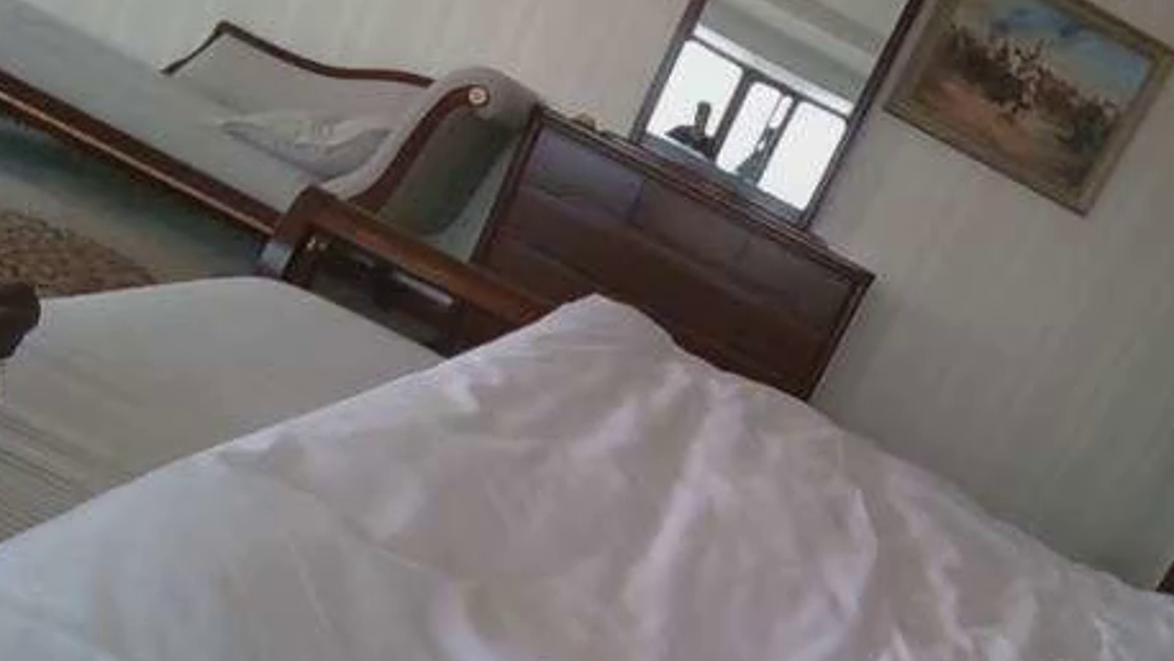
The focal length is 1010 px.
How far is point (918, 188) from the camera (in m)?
3.46
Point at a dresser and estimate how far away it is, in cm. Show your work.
Location: (590, 216)
Opposite edges: (506, 183), (837, 341)
Apparent size = √((837 - 506)² + (341 - 183)²) = 367 px
Real size ≈ 110.7 cm
Distance from the camera = focal length × real size / apparent size = 1010 × 110.7 / 367 = 304.7 cm
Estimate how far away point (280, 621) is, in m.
0.41
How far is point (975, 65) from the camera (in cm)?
336.0
